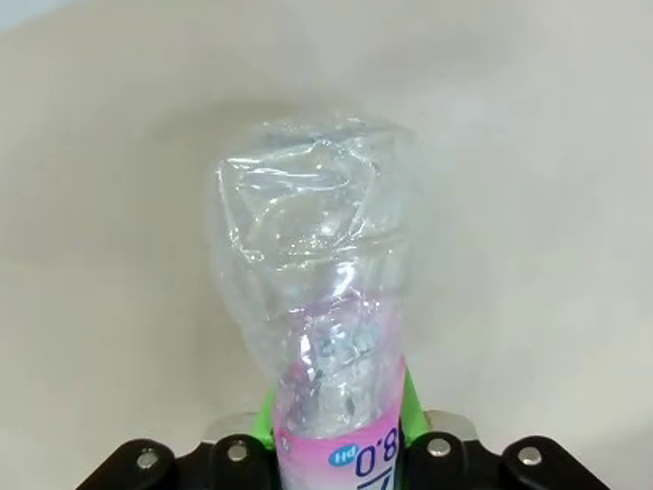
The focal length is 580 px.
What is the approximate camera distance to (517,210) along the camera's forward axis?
17.8 cm

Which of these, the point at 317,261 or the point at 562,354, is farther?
the point at 562,354

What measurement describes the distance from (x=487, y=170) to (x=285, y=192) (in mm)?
87

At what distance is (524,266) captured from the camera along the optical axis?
18.5 centimetres

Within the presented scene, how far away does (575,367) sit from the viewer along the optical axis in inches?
7.94

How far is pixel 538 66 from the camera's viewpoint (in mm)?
164

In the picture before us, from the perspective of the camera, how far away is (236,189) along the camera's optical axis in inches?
4.26

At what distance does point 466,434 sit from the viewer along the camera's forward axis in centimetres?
11.8

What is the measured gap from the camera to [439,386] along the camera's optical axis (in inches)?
7.69

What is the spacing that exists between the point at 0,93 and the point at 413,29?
0.121 m

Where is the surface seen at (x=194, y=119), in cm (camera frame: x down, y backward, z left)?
(-3.5, -15.7, 3.7)

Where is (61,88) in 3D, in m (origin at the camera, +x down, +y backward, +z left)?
(-0.044, -0.149, 0.075)

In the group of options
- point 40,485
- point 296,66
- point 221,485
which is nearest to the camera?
point 221,485

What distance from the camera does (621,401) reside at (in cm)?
21.1

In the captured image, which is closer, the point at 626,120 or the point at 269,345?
the point at 269,345

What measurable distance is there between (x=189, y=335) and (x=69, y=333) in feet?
0.129

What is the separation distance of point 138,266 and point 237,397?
5.5cm
